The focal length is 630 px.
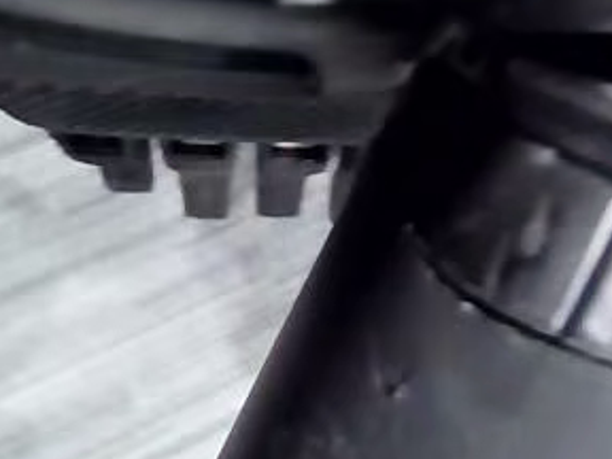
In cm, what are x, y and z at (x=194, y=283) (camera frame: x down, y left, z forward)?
(5.8, 11.8, 65.2)

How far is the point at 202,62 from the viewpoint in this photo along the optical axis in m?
0.062

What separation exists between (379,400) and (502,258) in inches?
0.70

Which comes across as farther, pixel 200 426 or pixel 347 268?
pixel 200 426

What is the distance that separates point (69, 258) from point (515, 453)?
0.594 m

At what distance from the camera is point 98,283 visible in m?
0.615

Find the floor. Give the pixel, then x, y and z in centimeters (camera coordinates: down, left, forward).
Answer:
[39, 387], at (16.1, 27.1, 61.6)

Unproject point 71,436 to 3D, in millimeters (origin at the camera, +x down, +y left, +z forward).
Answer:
(219, 249, 639)

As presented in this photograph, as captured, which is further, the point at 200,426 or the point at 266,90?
the point at 200,426

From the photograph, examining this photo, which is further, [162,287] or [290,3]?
[162,287]

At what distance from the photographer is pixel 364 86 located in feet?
0.216

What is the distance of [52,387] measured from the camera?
2.037ft

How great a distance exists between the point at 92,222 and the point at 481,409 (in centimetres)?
58.5

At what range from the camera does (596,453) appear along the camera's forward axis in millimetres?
61

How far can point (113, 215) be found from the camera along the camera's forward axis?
0.607m

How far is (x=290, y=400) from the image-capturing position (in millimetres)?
65

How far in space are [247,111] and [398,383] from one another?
39mm

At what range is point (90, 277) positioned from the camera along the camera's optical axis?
61.1 centimetres
